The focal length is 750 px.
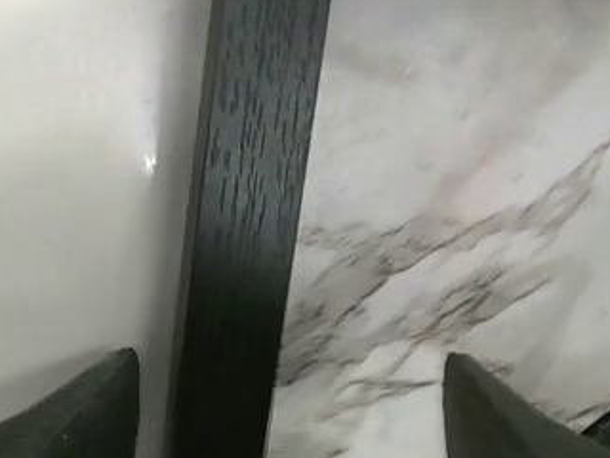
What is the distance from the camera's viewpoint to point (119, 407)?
12.4cm

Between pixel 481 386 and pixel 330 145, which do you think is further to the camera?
pixel 330 145

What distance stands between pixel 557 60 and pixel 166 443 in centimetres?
13.5

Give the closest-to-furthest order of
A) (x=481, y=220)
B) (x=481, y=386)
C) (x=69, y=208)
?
(x=481, y=386)
(x=69, y=208)
(x=481, y=220)

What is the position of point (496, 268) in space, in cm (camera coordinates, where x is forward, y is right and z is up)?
(19.8, 5.1, -1.1)

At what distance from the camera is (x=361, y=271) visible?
18.0cm

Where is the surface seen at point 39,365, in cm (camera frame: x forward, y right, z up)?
(15.2, -5.4, -2.8)

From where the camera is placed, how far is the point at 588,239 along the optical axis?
8.27 inches

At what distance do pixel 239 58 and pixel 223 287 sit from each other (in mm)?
47

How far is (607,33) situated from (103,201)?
0.448 ft

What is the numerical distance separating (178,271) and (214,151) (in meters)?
0.027

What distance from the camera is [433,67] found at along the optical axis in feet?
0.580

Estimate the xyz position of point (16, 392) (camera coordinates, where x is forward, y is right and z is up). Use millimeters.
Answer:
(151, -58, -33)

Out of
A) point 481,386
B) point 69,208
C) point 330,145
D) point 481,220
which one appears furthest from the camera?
point 481,220

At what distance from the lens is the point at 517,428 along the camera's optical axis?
0.327ft

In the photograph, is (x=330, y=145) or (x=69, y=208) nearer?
(x=69, y=208)

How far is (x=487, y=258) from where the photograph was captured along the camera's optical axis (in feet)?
0.642

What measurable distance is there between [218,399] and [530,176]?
99 mm

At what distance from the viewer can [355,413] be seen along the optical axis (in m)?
0.188

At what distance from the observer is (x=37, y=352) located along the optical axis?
15.1 cm

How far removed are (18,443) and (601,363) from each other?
0.592 ft

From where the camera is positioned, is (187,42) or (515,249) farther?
(515,249)

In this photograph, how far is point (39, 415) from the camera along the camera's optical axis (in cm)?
10.8
